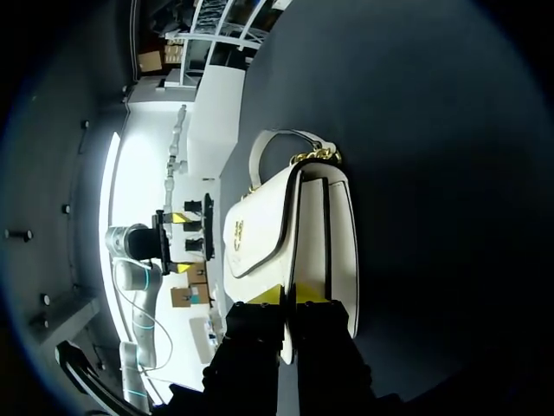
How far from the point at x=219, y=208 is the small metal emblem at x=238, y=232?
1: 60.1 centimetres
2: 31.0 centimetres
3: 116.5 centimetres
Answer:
1
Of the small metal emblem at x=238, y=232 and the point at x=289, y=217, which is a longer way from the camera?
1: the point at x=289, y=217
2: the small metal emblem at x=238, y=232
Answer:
2
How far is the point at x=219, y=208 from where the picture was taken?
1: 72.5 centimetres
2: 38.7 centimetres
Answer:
1
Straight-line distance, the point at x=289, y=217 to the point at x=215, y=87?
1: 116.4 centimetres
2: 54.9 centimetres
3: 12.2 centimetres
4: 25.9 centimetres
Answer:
2
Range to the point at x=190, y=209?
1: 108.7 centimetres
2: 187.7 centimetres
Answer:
2
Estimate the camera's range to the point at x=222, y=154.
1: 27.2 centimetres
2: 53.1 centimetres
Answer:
2
